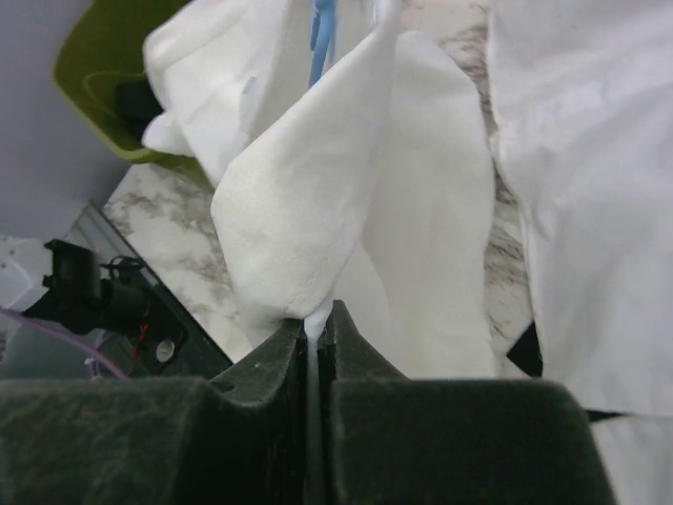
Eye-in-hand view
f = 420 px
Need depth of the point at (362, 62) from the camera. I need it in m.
approximately 0.125 m
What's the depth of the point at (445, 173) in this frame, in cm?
approximately 38.8 cm
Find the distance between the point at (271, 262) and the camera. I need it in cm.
approximately 11.7 cm
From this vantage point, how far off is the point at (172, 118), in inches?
approximately 13.7 in
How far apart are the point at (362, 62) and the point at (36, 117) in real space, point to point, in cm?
approximately 68.6 cm
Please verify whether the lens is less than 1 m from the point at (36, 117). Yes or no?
yes
